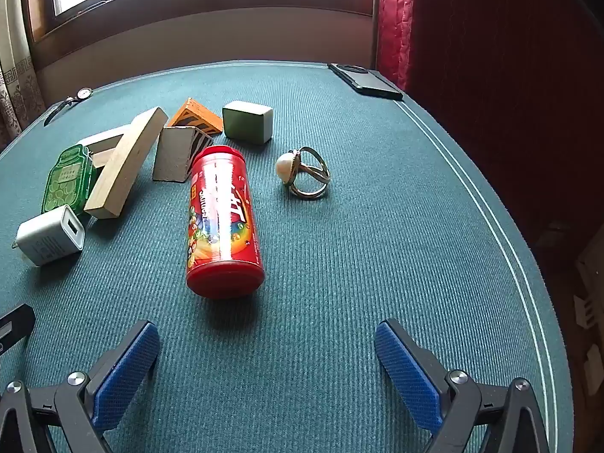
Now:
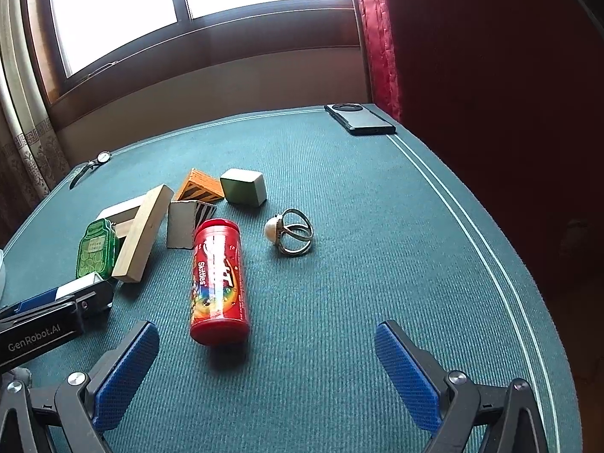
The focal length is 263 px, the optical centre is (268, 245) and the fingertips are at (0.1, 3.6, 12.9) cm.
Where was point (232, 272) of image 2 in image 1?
[243, 206]
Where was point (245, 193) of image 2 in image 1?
[250, 127]
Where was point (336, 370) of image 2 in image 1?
[364, 333]
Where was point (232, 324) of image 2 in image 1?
[244, 269]
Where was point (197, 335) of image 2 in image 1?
[195, 283]
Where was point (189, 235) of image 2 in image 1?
[181, 166]
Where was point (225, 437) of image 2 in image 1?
[231, 417]
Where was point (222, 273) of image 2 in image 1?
[230, 206]
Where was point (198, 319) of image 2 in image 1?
[201, 260]
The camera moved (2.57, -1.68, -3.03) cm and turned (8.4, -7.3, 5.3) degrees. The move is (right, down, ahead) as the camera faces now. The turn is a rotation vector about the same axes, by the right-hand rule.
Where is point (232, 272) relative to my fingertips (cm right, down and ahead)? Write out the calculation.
Same point in image 1: (243, 206)
Lens distortion: small
With the camera's turn undone = (243, 206) rotated by (-8.4, 7.3, -5.3) degrees = (275, 246)
Shift in x = 275 - 232 = 43 px
Pixels from centre = 275 - 268 = 7 px
Depth = (focal length * move right - pixels from centre * move ahead) / shift = (263 * 2.57 - 7 * (-3.03)) / 43 = (675.91 - (-21.21)) / 43 = 697.12 / 43 = 16.2 cm
Right of the camera = (x - centre x) * depth / focal length = (232 - 268) * 16.2 / 263 = -2.2 cm
Down from the camera = (y - centre y) * depth / focal length = (272 - 245) * 16.2 / 263 = 1.7 cm
Offset = (right, down, depth) - fingertips = (-2.2, 1.7, 16.2) - (0.1, 3.6, 12.9) = (-2.3, -1.9, 3.3) cm
Between the fingers? no
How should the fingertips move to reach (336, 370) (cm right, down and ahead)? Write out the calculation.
Same point in image 1: (364, 333)
Lens distortion: noticeable, but triangulation still works here
With the camera's turn undone = (364, 333) rotated by (-8.4, 7.3, -5.3) degrees = (423, 373)
Shift in x = 423 - 336 = 87 px
Pixels from centre = 423 - 268 = 155 px
Depth = (focal length * move right - pixels from centre * move ahead) / shift = (263 * 2.57 - 155 * (-3.03)) / 87 = (675.91 - (-469.65)) / 87 = 1145.56 / 87 = 13.2 cm
Right of the camera: about 3.8 cm
Down from the camera: about 7.0 cm
Offset = (right, down, depth) - fingertips = (3.8, 7.0, 13.2) - (0.1, 3.6, 12.9) = (3.7, 3.4, 0.3) cm
Between the fingers? no
